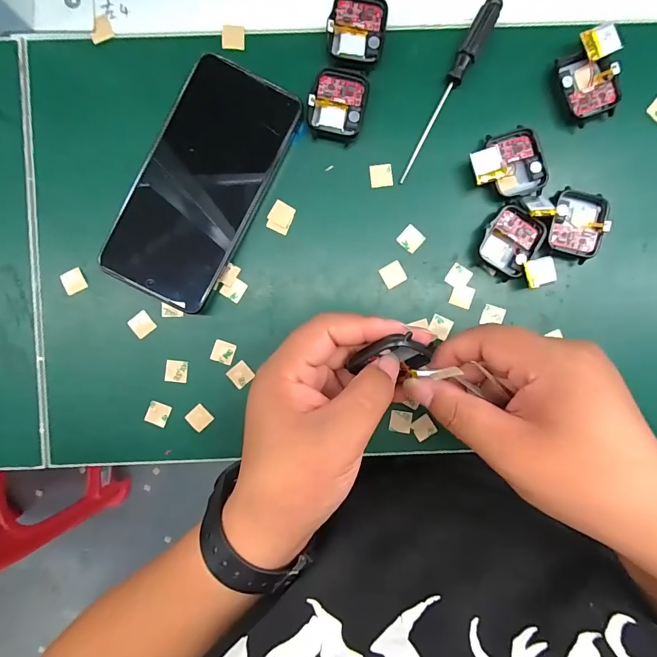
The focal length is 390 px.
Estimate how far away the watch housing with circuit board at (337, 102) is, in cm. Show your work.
Edges: (344, 69), (327, 139)
Physical span parallel to the image plane ≈ 4.9 cm
Span in the image = √((344 − 327)² + (139 − 69)²) = 72 px
Depth = focal length × physical span / span in the image = 390 × 4.9 / 72 = 26.5 cm
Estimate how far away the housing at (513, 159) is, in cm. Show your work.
Edges: (474, 176), (542, 157)
Physical span parallel to the image plane ≈ 4.8 cm
Span in the image = √((542 − 474)² + (176 − 157)²) = 71 px
Depth = focal length × physical span / span in the image = 390 × 4.8 / 71 = 26.4 cm
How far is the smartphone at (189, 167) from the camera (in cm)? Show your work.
Edges: (256, 76), (144, 292)
Physical span parallel to the image plane ≈ 16.6 cm
Span in the image = √((256 − 144)² + (292 − 76)²) = 243 px
Depth = focal length × physical span / span in the image = 390 × 16.6 / 243 = 26.6 cm
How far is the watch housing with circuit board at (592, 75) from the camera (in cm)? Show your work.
Edges: (582, 32), (582, 127)
Physical span parallel to the image plane ≈ 6.4 cm
Span in the image = 127 − 32 = 95 px
Depth = focal length × physical span / span in the image = 390 × 6.4 / 95 = 26.3 cm
